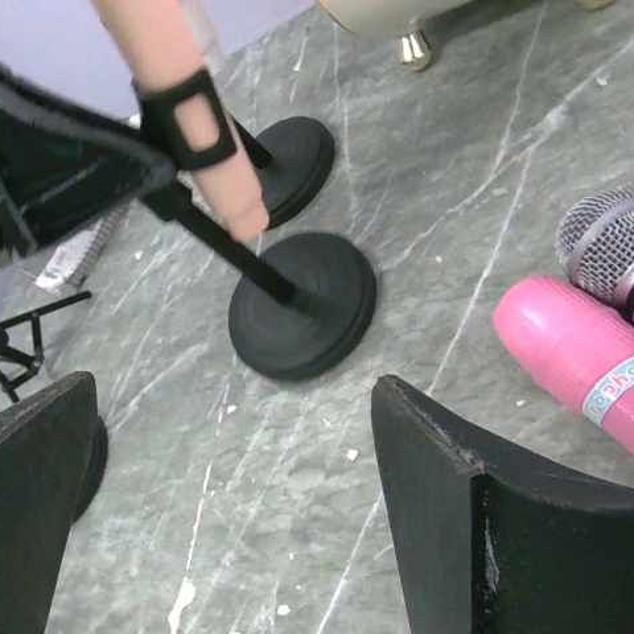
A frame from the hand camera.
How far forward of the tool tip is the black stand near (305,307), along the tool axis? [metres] 0.175 metres ahead.
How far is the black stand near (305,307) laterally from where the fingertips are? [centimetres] Roughly 3.9 centimetres to the right.
